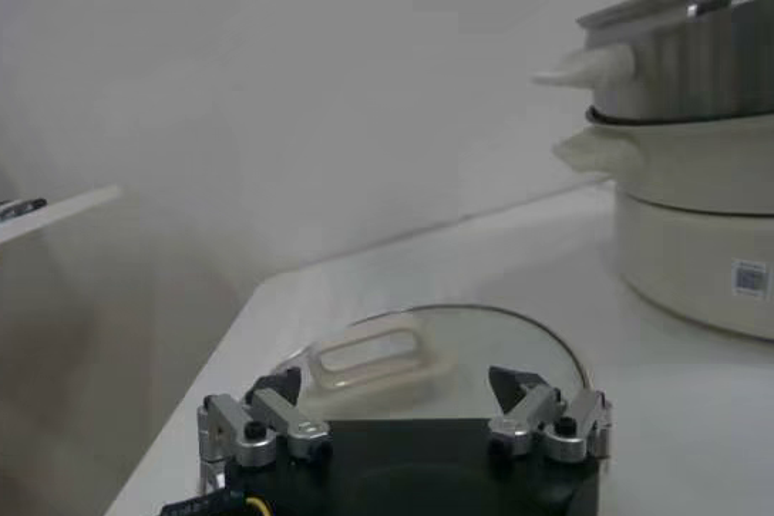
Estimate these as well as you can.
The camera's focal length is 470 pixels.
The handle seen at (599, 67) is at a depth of 29.5 centimetres.
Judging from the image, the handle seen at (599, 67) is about 6.8 centimetres long.
